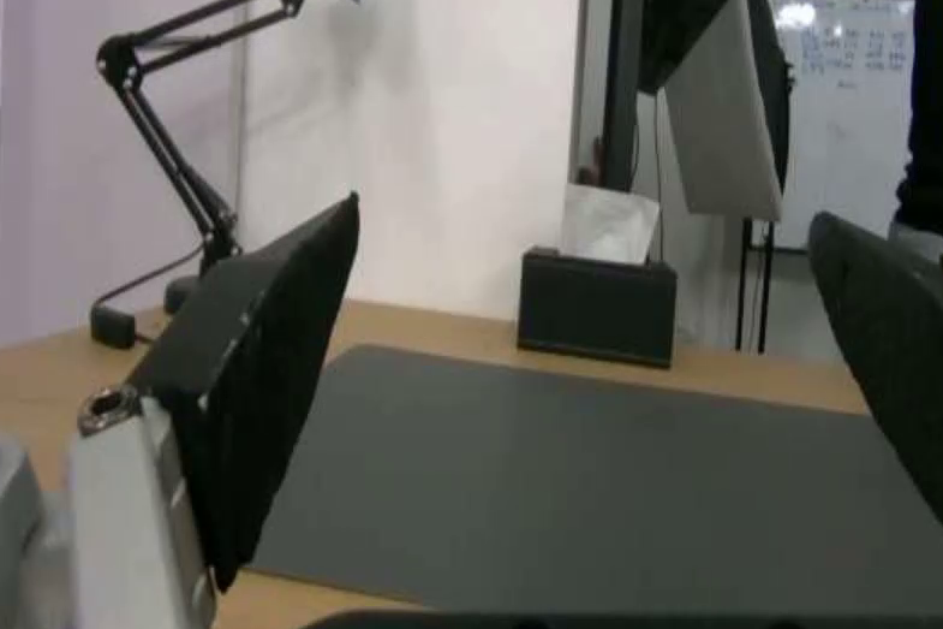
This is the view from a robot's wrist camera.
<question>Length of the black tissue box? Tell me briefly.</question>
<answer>I'd guess 195 mm.</answer>
